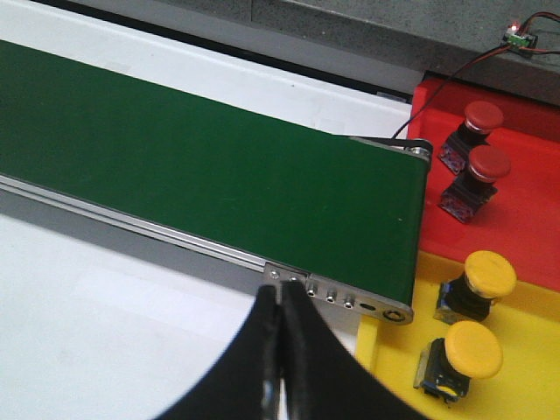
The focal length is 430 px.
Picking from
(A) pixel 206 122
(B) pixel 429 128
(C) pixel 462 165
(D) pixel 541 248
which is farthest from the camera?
(B) pixel 429 128

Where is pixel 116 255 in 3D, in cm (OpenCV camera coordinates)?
(-14.4, 5.0, 39.0)

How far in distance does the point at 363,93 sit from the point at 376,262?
0.30 meters

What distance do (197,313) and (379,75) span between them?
365 millimetres

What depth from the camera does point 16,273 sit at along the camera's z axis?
0.37 meters

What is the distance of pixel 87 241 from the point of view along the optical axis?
39.5 cm

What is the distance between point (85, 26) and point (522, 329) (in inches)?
24.52

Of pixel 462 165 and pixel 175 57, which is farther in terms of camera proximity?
pixel 175 57

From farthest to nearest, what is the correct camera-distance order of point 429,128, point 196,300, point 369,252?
point 429,128 > point 196,300 > point 369,252

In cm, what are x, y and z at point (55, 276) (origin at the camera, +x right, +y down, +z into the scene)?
(-19.0, 6.5, 37.3)

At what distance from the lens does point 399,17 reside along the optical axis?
0.49 meters

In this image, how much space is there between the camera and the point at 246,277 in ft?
1.28

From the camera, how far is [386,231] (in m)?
0.35

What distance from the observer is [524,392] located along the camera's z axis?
34.4 centimetres

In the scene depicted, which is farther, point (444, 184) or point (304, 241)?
point (444, 184)

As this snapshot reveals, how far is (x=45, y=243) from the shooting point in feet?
1.28

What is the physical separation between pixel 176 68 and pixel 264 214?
0.30 m

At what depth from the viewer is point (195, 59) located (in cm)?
56.8

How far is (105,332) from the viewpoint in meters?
0.35

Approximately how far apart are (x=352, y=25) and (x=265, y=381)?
48.1cm

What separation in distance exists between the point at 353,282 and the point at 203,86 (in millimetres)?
335

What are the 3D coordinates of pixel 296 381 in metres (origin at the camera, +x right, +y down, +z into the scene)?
(0.003, 0.031, 0.073)

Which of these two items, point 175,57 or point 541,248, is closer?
point 541,248
